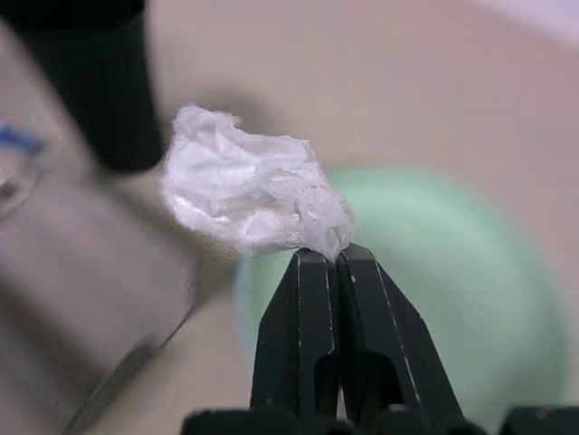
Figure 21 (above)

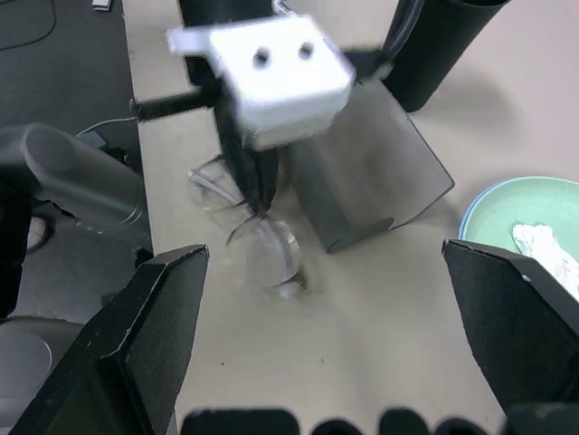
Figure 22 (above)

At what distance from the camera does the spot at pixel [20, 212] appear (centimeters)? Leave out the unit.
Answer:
36.2
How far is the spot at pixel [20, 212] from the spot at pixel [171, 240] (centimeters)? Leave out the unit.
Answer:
22.1
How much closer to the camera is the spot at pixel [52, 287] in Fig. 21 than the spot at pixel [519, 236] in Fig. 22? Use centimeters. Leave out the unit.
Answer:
8.5
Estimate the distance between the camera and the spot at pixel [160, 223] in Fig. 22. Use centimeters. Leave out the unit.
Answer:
26.1
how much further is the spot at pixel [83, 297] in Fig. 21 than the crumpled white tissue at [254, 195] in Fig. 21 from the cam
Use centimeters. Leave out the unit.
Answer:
9.5
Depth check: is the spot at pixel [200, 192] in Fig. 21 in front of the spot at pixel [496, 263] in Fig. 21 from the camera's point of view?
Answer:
Yes.
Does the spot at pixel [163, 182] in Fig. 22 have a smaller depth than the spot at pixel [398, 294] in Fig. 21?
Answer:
No.
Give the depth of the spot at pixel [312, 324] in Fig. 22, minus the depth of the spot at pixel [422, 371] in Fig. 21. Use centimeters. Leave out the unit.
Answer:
17.9
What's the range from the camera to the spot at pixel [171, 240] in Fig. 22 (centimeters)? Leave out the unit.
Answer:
25.4
